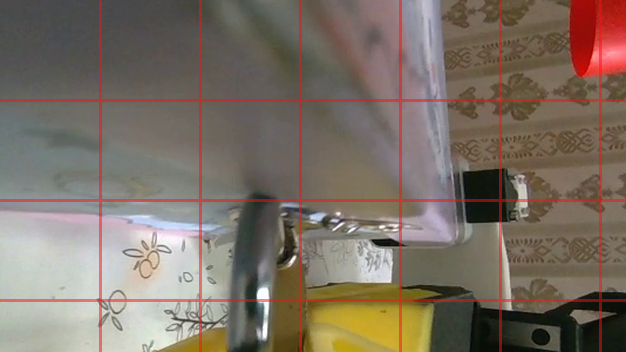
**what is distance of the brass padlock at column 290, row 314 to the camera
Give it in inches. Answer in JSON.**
{"result_in": 3.6}

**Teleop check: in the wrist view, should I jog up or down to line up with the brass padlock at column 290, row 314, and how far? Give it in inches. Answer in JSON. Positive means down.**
{"down_in": -0.3}

